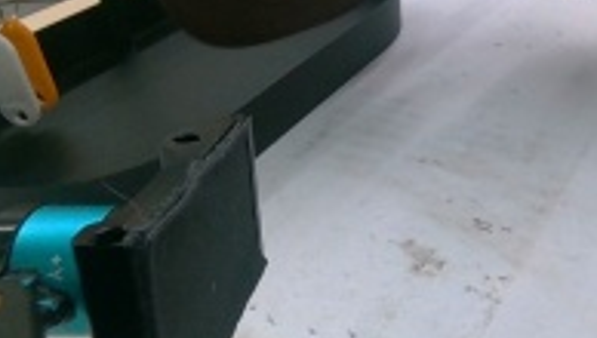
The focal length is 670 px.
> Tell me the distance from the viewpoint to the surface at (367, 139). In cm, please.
32.6 cm
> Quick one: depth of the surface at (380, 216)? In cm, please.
27.9 cm
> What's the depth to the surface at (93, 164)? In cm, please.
33.8 cm
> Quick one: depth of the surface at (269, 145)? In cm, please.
33.0 cm
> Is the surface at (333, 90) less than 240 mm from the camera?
no
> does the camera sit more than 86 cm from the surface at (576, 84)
no
